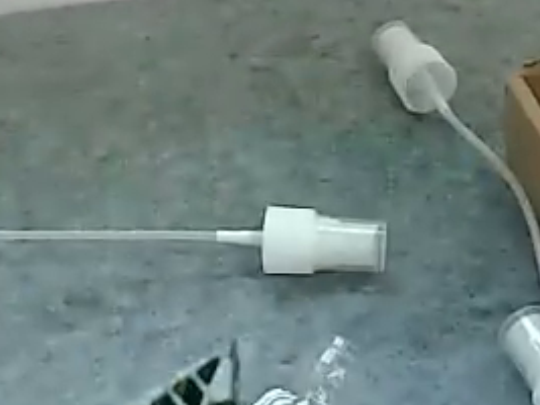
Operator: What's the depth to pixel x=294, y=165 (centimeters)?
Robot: Approx. 35.7 cm.
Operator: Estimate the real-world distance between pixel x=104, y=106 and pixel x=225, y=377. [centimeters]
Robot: Approx. 29.1 cm.
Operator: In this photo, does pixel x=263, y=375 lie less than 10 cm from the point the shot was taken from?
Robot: No.
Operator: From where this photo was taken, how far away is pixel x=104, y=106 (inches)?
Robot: Approx. 15.8 in.
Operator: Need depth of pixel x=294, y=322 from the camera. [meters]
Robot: Approx. 0.299 m.
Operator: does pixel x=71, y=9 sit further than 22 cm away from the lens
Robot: Yes.
